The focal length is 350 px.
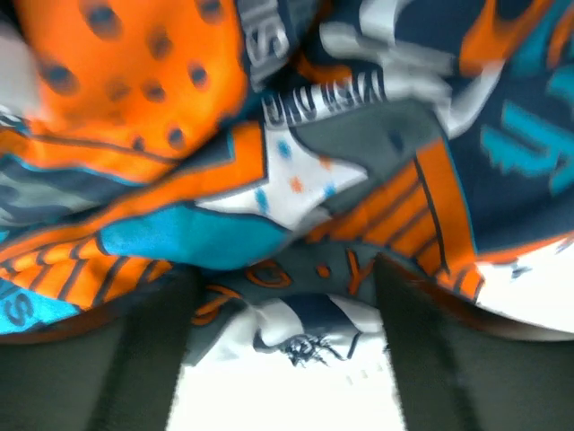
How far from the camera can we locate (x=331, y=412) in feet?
0.602

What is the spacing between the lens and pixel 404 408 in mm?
105

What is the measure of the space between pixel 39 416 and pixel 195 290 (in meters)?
0.077

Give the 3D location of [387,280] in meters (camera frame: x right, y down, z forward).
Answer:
(0.035, 0.019, 0.120)

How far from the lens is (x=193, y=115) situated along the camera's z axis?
0.103m

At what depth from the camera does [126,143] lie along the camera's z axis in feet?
0.343

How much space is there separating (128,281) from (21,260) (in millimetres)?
35

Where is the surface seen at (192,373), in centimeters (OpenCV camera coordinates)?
(-5.1, 7.9, 18.7)

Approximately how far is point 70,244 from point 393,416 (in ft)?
0.559

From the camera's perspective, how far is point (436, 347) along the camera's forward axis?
8.1cm

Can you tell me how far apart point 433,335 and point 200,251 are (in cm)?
7.5

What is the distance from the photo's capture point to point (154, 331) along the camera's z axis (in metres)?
0.094

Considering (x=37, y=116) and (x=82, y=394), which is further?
(x=37, y=116)

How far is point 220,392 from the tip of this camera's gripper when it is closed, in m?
0.088

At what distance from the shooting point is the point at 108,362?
0.071m

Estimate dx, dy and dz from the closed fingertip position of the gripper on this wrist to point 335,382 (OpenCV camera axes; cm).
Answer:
(2.8, 6.4, 3.2)

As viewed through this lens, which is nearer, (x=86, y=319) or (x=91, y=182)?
(x=86, y=319)

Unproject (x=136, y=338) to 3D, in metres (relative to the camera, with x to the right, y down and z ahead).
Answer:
(-0.036, 0.027, 0.083)

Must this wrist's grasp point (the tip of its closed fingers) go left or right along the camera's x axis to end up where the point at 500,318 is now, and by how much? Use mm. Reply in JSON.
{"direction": "right", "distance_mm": 52}

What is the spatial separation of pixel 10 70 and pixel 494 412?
0.426 ft

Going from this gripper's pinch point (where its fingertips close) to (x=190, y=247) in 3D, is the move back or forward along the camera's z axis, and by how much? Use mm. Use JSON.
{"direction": "back", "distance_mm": 33}

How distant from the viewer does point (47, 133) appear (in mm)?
99

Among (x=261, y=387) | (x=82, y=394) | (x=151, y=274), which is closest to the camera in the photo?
(x=82, y=394)

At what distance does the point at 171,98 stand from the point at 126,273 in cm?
6.0

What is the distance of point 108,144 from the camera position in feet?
0.341

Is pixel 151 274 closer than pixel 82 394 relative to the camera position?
No

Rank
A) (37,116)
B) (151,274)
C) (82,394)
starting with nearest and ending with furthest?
(82,394) < (37,116) < (151,274)
